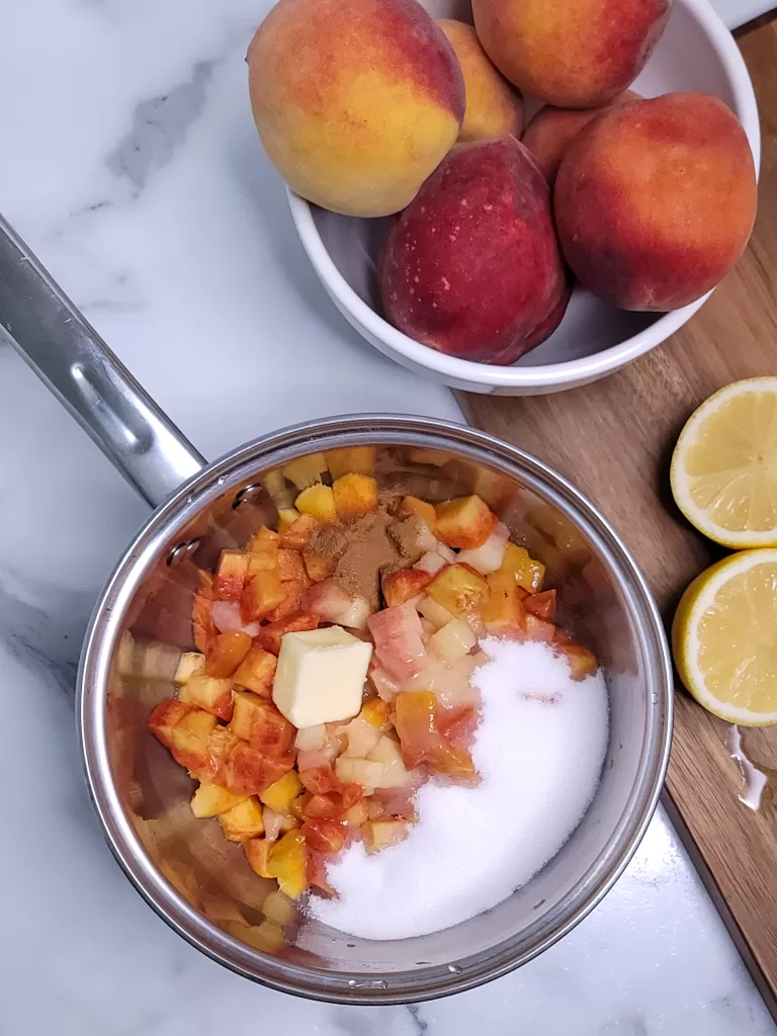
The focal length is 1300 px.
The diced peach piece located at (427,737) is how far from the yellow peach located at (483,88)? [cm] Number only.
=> 20.8
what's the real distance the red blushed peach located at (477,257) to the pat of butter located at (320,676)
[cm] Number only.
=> 13.9
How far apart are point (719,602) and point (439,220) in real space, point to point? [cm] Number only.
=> 15.9
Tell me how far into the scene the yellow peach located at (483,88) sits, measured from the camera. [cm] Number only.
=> 41.1
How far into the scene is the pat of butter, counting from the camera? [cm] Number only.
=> 41.2
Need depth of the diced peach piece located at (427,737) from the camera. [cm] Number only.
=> 42.1
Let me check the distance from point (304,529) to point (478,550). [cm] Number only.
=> 5.9
